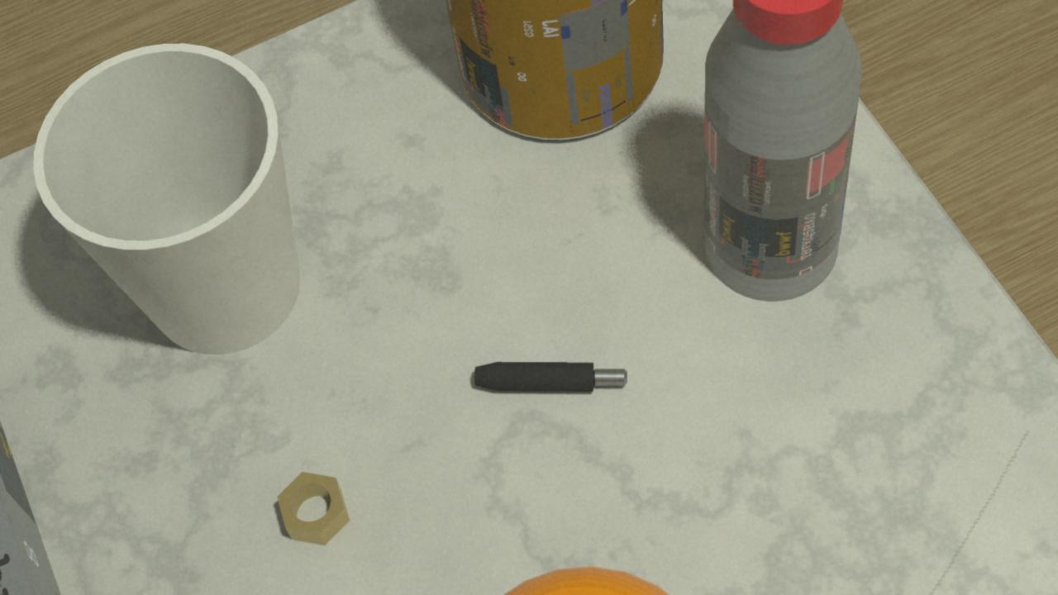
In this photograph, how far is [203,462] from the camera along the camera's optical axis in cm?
57.1

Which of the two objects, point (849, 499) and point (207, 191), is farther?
point (207, 191)

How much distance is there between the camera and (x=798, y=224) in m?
0.54

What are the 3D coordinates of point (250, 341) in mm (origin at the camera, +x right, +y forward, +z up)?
(-93, 586, -15)

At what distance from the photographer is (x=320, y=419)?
22.62 inches

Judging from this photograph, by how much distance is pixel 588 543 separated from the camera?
0.55 m

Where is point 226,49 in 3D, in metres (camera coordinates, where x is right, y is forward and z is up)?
(-0.244, 1.418, 0.200)

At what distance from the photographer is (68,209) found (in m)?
0.53

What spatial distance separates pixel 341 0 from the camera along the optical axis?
1432mm

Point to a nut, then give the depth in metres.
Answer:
(304, 492), 0.556 metres

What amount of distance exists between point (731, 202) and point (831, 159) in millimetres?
36

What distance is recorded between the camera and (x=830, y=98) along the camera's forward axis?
491mm

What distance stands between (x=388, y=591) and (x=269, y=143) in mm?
143

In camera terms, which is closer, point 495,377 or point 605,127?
point 495,377

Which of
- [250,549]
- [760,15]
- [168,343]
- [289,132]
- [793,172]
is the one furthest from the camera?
[289,132]

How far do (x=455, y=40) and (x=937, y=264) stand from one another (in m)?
0.18

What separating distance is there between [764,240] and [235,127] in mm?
173

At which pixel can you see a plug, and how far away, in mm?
(546, 376), 565 mm

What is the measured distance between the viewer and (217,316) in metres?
0.56
